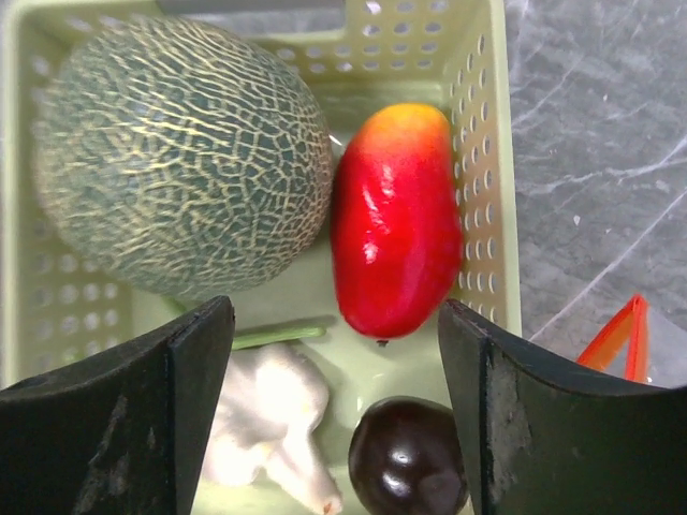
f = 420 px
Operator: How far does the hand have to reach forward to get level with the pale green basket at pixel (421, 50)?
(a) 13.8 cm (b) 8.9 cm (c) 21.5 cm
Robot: (a)
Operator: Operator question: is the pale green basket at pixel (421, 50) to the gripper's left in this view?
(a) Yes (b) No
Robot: (b)
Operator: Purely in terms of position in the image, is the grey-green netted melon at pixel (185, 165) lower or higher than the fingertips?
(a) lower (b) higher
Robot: (b)
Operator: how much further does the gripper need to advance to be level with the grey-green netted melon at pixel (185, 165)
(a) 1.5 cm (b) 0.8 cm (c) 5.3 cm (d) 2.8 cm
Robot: (d)
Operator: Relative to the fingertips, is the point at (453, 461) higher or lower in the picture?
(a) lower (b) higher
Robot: (a)
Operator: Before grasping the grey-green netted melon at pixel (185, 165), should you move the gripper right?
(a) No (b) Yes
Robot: (a)
